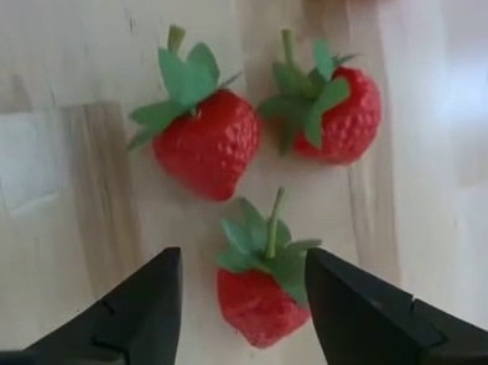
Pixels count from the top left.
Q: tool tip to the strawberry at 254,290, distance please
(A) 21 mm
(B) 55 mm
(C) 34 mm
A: A
